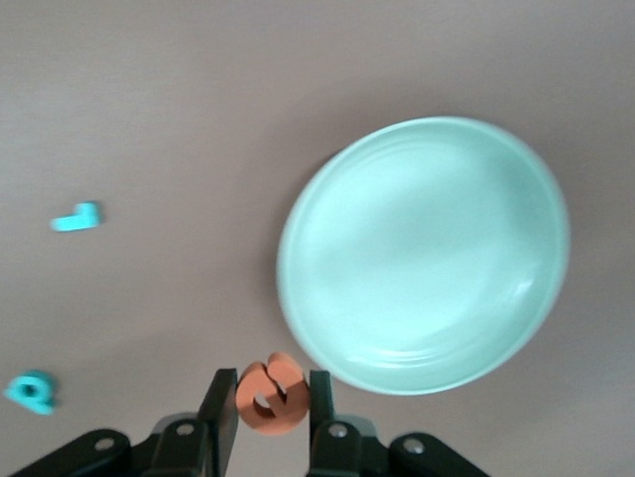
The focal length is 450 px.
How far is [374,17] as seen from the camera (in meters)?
0.28

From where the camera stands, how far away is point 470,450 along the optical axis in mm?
379

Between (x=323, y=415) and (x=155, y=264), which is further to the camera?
(x=155, y=264)

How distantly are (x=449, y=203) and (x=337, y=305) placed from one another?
107 mm

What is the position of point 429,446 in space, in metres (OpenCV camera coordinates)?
(0.027, 0.051, 0.109)

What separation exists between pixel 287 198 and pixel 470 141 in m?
0.13

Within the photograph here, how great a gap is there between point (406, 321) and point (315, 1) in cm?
22.8

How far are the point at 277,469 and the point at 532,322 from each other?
0.23 meters

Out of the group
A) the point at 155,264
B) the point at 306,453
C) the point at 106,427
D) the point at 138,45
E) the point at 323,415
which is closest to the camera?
the point at 323,415

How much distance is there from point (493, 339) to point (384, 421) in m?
0.11

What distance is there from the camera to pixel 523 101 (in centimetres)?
30.5

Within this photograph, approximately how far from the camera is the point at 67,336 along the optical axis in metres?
0.31

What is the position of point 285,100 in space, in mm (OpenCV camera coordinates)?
(-20, -89, 285)

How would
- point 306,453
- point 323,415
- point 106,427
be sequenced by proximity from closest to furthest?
point 323,415
point 106,427
point 306,453

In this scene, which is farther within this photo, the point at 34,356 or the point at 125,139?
the point at 34,356

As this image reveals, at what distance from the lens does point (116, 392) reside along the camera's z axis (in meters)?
0.32

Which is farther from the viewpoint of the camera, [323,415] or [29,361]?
[29,361]

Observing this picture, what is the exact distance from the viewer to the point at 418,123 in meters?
0.28

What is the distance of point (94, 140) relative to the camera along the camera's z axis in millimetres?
276

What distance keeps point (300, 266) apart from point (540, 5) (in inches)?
9.15

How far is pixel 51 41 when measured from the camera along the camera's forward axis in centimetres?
25.8

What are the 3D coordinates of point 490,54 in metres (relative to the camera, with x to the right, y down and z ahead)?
(0.114, -0.122, 0.294)

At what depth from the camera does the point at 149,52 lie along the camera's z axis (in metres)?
0.27
